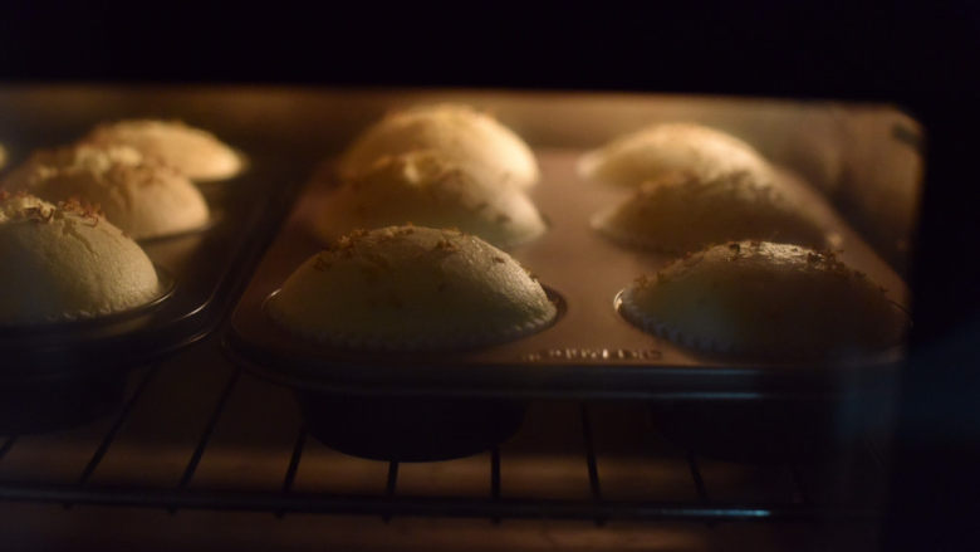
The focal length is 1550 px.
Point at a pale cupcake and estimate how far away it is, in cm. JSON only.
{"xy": [411, 292], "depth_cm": 41.6}
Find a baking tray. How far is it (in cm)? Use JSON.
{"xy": [562, 345], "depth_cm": 40.6}
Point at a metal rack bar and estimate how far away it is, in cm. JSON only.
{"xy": [209, 429], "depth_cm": 43.6}
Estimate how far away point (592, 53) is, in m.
0.37
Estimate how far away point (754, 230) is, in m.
0.49
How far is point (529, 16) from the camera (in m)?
0.37
